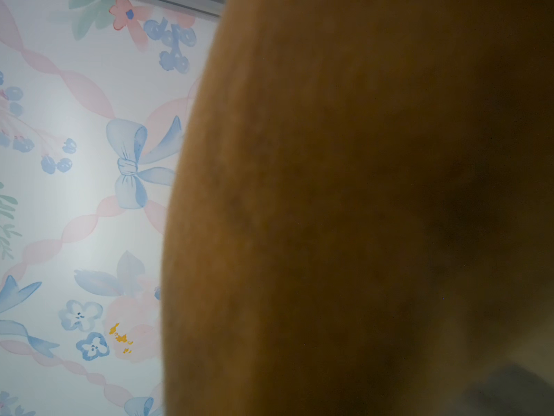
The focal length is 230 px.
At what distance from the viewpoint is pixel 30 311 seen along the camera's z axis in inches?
15.05

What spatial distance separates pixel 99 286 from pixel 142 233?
0.130 metres

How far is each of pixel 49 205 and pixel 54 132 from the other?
0.374 feet

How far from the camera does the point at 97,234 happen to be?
390mm

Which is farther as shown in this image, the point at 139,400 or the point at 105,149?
the point at 139,400

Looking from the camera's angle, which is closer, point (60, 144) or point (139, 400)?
point (60, 144)

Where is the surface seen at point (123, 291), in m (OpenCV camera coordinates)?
(-0.306, 0.154, 0.432)

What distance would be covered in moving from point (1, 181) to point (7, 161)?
32 millimetres

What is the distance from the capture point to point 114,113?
35.3 cm

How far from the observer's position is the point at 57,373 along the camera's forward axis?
0.427m

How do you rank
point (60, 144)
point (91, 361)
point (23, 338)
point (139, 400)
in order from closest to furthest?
point (60, 144), point (23, 338), point (91, 361), point (139, 400)

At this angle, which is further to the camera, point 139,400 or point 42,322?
point 139,400

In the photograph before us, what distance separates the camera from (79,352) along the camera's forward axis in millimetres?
431

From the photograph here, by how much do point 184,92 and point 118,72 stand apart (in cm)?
10.1

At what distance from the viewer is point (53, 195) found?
0.350 metres

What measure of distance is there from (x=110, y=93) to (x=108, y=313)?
38.4 cm

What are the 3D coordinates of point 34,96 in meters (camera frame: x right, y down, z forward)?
(-0.361, -0.155, 0.309)

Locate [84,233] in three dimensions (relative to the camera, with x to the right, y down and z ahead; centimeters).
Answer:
(-34.4, 4.2, 38.2)

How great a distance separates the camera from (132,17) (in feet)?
1.086

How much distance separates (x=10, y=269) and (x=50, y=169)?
0.606ft

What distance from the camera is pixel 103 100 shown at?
0.343 m

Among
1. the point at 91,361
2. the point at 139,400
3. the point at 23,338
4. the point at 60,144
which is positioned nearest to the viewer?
the point at 60,144

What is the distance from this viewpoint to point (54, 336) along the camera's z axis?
1.336ft
